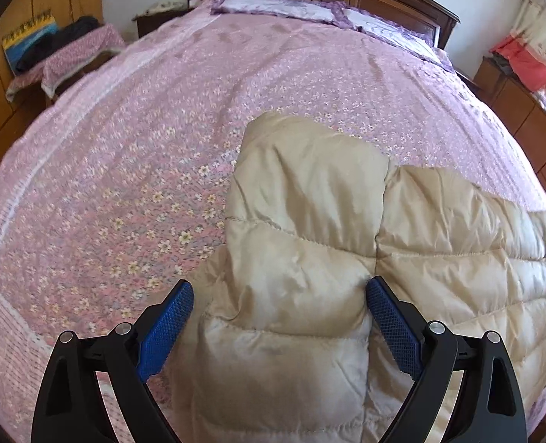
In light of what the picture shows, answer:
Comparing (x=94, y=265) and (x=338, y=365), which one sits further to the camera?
(x=94, y=265)

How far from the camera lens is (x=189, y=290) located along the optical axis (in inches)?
4.25

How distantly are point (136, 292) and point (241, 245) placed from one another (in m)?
0.118

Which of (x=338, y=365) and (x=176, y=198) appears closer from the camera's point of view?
(x=338, y=365)

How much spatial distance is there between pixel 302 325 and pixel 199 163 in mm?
195

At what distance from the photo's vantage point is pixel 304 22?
75.6cm

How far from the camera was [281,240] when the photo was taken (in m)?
0.110

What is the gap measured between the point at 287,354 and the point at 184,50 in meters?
0.654

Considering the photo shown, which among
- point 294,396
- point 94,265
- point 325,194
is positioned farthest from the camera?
point 94,265

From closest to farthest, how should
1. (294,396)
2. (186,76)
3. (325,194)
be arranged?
(294,396)
(325,194)
(186,76)

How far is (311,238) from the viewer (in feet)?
0.376

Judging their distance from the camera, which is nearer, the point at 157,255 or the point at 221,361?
the point at 221,361

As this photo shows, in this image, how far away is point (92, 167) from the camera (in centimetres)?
21.6

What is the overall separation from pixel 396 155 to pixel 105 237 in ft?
1.174

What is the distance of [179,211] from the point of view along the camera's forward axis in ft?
0.661

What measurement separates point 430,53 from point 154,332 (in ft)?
6.048

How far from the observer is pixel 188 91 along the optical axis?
1.026 ft

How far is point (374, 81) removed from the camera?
16.50 inches

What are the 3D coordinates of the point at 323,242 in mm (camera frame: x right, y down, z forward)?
(25, 11, 115)

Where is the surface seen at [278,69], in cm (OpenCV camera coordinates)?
(0.8, -29.5, 37.7)

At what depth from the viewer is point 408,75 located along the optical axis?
53.0 centimetres

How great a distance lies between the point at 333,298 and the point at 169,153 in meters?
0.230

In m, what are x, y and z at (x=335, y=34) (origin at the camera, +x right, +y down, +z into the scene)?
(0.250, -0.773, 0.691)
